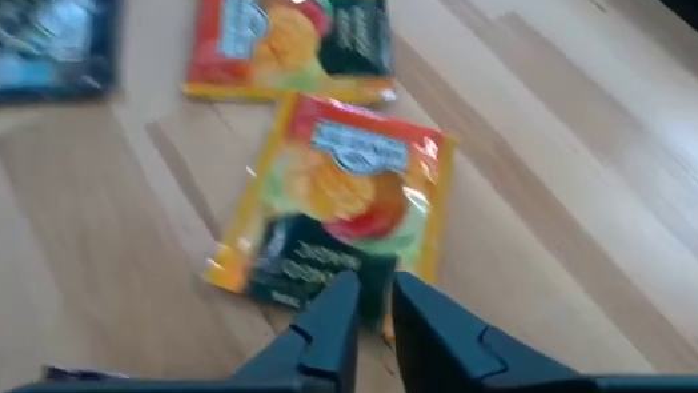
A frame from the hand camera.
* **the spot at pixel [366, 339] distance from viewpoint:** 12.5 centimetres
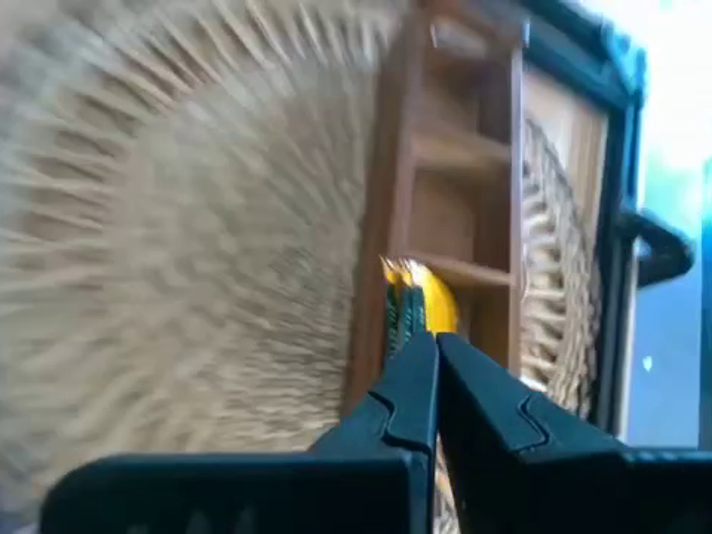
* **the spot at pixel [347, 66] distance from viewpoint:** 30.9 centimetres
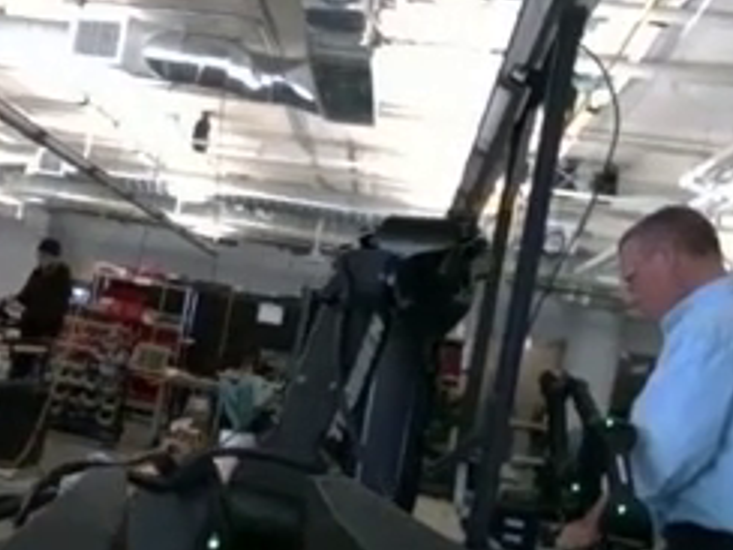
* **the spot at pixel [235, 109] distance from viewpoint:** 552.1 centimetres
